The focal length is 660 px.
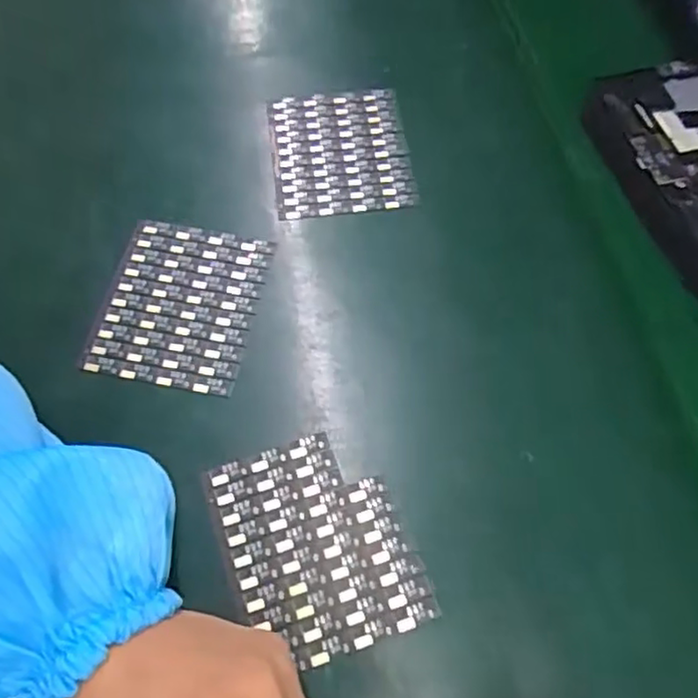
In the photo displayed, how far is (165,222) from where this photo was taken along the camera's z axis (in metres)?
0.39

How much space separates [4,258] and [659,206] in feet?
1.23

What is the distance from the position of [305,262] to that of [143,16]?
263mm

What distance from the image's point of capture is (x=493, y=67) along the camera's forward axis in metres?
0.44

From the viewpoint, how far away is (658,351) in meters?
0.35

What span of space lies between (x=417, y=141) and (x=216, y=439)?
0.729ft

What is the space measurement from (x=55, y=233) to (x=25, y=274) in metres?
0.03

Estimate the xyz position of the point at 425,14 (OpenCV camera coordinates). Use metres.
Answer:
(0.053, -0.231, 0.457)

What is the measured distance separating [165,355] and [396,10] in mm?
299

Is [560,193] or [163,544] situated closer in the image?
[163,544]

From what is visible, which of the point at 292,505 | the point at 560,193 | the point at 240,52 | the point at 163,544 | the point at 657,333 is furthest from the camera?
the point at 240,52

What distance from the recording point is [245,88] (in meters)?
0.44

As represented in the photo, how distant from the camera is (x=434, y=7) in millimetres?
458

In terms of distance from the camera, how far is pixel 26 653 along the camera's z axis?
0.760ft

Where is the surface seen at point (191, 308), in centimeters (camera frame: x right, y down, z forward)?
(-8.6, -2.2, 35.9)

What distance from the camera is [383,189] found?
0.40 m

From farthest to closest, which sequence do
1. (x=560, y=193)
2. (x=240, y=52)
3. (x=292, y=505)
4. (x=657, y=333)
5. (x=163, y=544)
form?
(x=240, y=52) > (x=560, y=193) > (x=657, y=333) > (x=292, y=505) > (x=163, y=544)

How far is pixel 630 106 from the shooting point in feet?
1.32

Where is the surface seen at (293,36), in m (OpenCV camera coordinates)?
(-0.040, -0.221, 0.468)

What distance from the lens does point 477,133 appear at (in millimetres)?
414

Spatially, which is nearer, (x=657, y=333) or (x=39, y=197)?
(x=657, y=333)

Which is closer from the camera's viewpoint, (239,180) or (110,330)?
(110,330)

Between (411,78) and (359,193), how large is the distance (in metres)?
0.10
